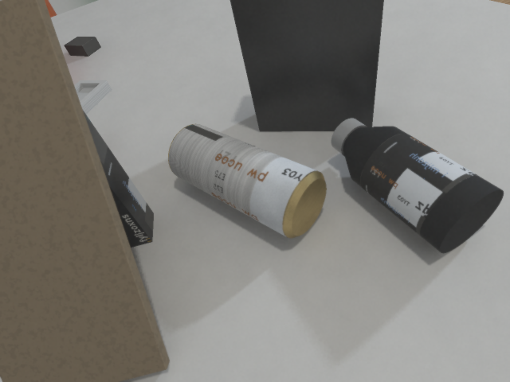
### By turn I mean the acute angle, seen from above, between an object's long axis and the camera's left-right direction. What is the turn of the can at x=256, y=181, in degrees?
39 deg

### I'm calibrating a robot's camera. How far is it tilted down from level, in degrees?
47 deg

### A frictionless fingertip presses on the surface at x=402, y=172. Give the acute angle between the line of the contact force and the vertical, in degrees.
36 deg

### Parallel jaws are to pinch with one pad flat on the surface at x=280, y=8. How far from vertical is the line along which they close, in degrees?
90 deg

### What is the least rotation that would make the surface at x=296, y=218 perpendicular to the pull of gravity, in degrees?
89 deg

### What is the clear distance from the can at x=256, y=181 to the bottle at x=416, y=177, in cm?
2.2cm

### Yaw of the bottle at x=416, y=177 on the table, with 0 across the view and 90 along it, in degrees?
60 deg

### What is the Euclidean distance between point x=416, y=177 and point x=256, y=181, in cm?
10.4cm

